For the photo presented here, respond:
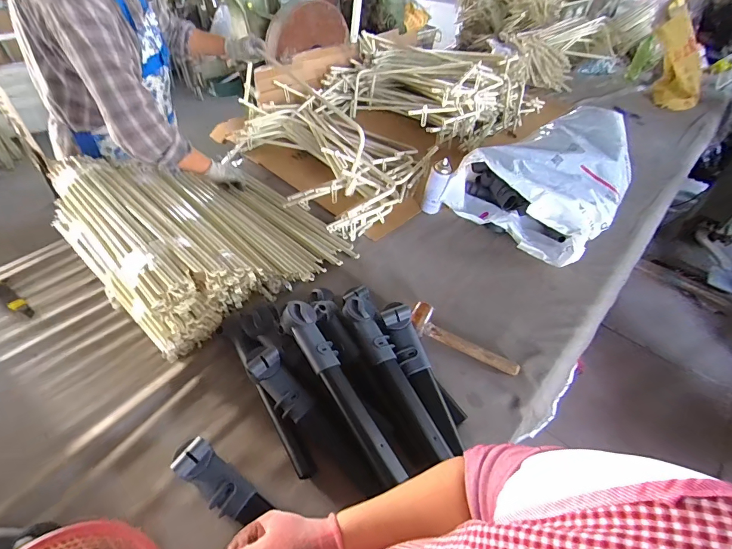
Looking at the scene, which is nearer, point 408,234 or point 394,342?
point 394,342

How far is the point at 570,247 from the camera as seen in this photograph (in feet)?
3.542

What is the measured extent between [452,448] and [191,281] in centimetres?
61.0

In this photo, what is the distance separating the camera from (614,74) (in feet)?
6.863

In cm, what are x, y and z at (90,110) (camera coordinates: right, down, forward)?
(-75.7, -45.1, 102.1)

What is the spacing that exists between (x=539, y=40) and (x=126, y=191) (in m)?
2.023

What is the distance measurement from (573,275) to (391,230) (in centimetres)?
52.5

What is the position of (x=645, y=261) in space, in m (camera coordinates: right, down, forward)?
(1.645, -0.075, 2.182)

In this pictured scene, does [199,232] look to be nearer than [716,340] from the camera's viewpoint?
Yes

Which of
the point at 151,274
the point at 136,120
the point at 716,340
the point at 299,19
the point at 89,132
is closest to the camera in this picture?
the point at 151,274

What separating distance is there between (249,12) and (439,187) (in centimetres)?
119.7

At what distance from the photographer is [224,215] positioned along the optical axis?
111.2 centimetres

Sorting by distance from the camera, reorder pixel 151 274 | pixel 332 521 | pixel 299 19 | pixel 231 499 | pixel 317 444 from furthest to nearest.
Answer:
pixel 299 19 > pixel 151 274 > pixel 317 444 > pixel 231 499 > pixel 332 521

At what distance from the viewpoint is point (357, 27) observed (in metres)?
1.715

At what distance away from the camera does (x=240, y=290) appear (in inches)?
36.16

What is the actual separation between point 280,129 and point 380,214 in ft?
2.157

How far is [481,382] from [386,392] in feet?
0.745

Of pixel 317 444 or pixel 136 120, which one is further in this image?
pixel 136 120

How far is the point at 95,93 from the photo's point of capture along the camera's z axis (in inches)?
34.10

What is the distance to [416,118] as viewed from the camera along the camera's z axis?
4.889 feet

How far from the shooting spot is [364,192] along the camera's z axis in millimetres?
1193

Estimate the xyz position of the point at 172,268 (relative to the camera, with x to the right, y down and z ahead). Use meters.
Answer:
(-0.404, -0.012, 0.777)

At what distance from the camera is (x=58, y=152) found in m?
1.150
